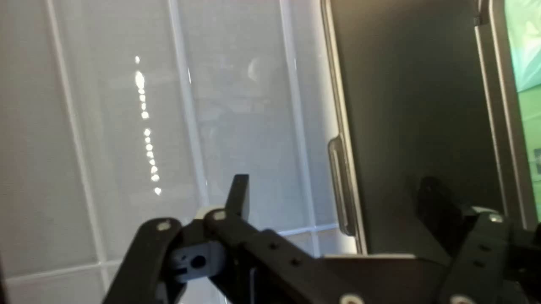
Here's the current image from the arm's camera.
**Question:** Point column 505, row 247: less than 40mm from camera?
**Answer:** Nope.

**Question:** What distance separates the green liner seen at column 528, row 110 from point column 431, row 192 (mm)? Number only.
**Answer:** 102

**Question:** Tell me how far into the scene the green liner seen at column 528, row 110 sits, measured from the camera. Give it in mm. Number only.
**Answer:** 189

